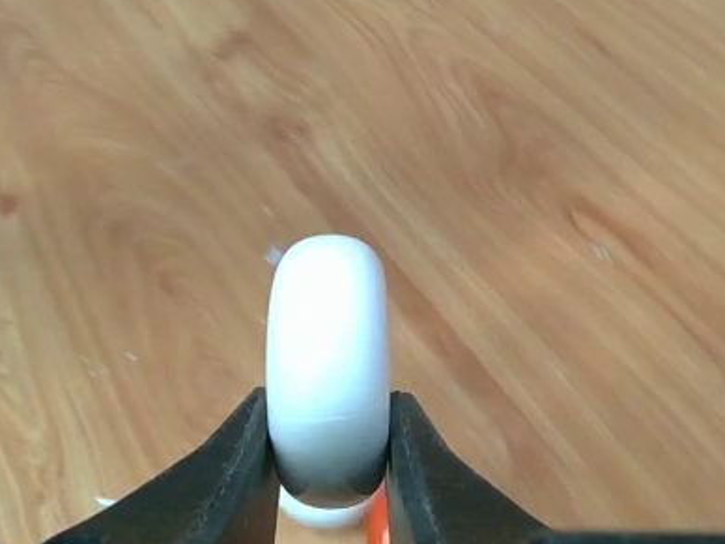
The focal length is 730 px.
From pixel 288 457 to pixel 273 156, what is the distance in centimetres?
31.2

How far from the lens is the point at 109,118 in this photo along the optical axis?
450 millimetres

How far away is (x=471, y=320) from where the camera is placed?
0.33m

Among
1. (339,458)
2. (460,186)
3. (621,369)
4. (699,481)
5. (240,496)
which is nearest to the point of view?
(240,496)

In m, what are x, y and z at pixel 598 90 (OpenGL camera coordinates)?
(0.127, 0.097, -0.395)

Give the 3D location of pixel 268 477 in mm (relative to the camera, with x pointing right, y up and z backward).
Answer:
(-15, -33, -115)

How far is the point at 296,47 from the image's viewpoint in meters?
0.45

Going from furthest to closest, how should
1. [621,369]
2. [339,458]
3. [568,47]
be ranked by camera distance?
[568,47]
[621,369]
[339,458]

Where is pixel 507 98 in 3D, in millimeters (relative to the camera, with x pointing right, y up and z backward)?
(79, 95, -403)

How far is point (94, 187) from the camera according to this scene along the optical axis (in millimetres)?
421

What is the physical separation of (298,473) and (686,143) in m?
0.32

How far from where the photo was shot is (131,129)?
0.44m

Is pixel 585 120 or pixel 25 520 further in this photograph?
pixel 585 120

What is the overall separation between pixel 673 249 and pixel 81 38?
0.40 meters

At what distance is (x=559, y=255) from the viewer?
34.5cm

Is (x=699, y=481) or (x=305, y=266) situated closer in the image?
(x=305, y=266)

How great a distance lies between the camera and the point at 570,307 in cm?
32.9

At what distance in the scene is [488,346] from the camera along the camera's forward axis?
32.6 cm

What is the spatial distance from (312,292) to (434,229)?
24.9cm

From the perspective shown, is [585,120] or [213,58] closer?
[585,120]

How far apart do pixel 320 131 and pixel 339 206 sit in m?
0.06

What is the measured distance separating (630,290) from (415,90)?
16.9 centimetres

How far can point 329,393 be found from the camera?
112 mm
